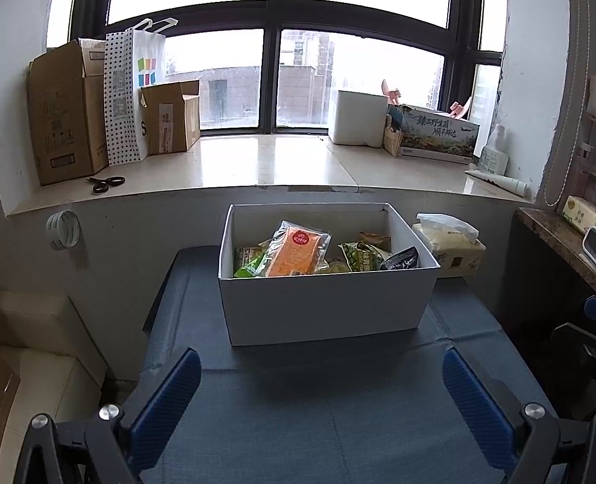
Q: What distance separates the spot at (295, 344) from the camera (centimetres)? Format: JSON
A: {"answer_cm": 39.3}
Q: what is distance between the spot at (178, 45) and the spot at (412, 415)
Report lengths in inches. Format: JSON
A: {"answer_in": 48.0}
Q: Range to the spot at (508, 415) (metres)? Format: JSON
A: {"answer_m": 0.056}
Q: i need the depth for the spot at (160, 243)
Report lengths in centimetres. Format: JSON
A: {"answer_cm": 58.7}
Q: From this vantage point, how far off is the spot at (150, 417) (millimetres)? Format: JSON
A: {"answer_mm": 70}
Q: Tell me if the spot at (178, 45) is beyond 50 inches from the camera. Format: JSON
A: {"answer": false}
